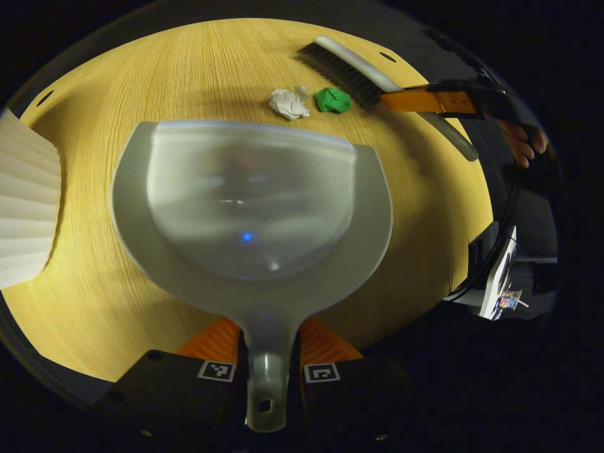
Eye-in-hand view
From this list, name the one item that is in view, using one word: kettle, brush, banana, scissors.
Brush
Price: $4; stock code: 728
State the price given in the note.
$4
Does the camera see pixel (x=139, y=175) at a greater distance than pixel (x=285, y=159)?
No
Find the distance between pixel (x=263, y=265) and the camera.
Around 156 millimeters
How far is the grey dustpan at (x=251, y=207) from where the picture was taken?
Around 163 millimeters
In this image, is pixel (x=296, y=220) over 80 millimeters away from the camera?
Yes
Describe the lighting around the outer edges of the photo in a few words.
Very dark, almost black
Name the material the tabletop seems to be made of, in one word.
Wood
